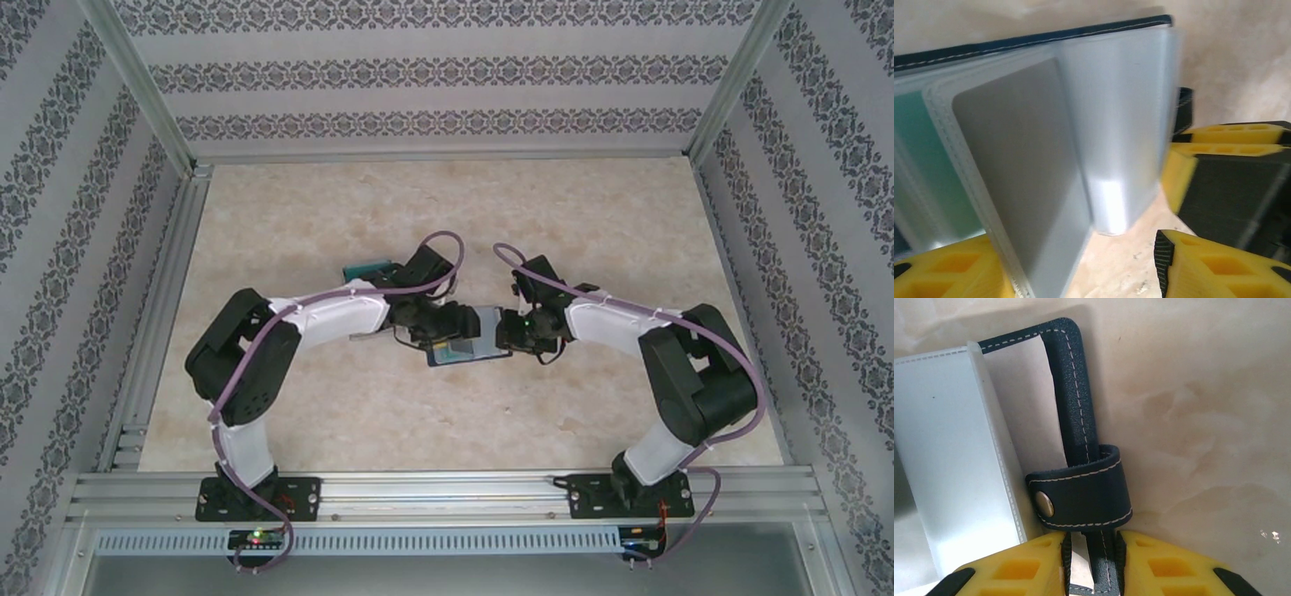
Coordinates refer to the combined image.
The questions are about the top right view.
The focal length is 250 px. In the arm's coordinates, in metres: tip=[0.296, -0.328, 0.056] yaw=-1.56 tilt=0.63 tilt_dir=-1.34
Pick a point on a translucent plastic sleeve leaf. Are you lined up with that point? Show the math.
Translucent plastic sleeve leaf: pixel (1027, 185)
Going straight down, the gripper lands at: (1043, 196)
Offset right in the picture ≈ -0.020 m
Offset up in the picture ≈ 0.026 m
Picture right, in the arm's axes = (cos(yaw), sin(yaw)) = (cos(-1.56), sin(-1.56)) = (0.011, -1.000)
Picture up, in the arm's axes = (-sin(yaw), cos(yaw)) = (1.000, 0.011)
Move = offset right * picture right + offset up * picture up = -0.020 * (0.011, -1.000) + 0.026 * (1.000, 0.011) = (0.026, 0.020) m
Goal = tip + move = (0.296, -0.328) + (0.026, 0.020) = (0.322, -0.308) m
Distance to move = sqrt(0.026^2 + 0.020^2) = 0.033 m
Lined up (within 0.02 m)? 0.033 >= 0.02, so no
